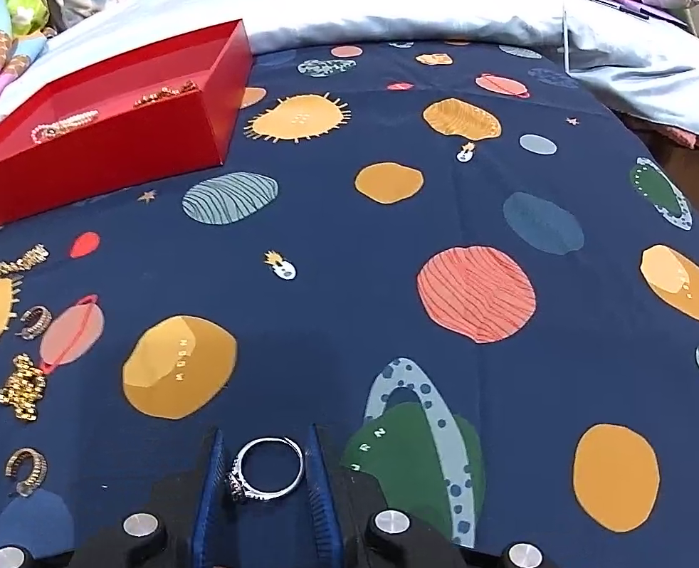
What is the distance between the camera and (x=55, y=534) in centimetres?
10.3

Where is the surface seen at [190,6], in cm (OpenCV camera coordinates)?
(-24.1, -48.3, 60.9)

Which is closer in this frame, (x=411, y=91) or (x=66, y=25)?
(x=411, y=91)

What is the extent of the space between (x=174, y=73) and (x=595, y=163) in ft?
1.31

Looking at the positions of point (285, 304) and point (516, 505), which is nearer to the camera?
point (516, 505)

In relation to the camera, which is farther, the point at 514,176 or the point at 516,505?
the point at 514,176

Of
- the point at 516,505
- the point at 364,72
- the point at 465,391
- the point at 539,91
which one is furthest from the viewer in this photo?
the point at 364,72

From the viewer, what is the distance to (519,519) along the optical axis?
10.5 centimetres

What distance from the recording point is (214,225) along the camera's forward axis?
0.674 feet

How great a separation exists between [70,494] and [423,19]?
1.581ft

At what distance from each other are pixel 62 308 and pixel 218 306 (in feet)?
0.28

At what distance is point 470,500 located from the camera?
11.0 centimetres

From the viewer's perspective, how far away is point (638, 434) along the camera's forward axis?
0.385 ft

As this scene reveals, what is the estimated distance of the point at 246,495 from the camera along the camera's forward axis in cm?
11.4

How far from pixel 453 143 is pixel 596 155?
0.10 meters

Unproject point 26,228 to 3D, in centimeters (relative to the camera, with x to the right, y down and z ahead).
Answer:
(-21.2, -4.4, 23.6)

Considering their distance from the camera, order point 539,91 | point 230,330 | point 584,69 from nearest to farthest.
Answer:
point 230,330 → point 539,91 → point 584,69

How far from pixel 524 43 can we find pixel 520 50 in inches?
0.51

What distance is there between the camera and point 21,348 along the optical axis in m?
0.16

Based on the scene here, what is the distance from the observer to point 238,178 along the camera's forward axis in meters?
0.23

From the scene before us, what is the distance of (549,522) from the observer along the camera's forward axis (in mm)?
103

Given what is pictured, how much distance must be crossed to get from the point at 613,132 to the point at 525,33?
213 mm

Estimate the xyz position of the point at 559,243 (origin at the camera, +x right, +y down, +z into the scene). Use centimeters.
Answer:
(9.5, -2.0, 18.1)
